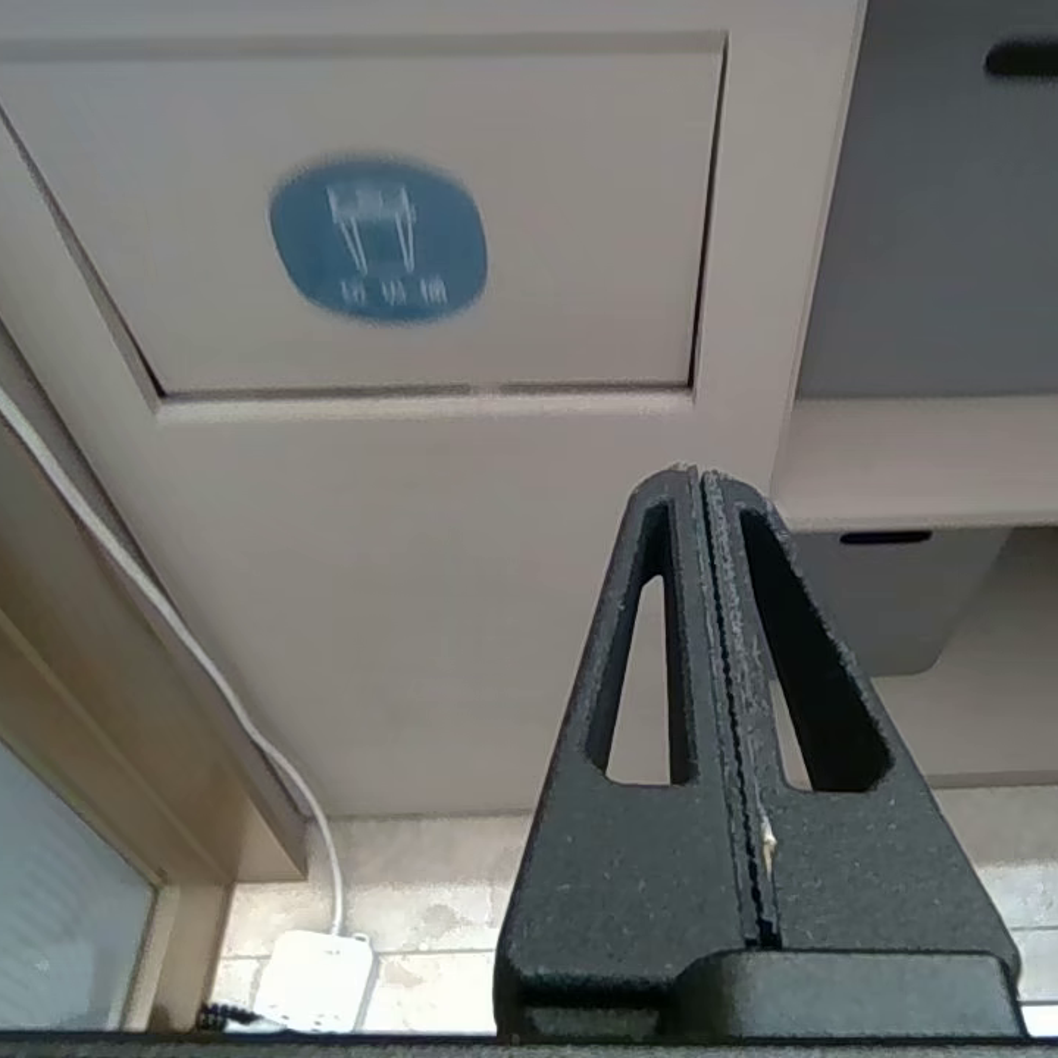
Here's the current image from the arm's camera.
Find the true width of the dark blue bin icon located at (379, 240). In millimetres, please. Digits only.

100

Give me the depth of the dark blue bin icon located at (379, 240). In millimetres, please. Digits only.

460

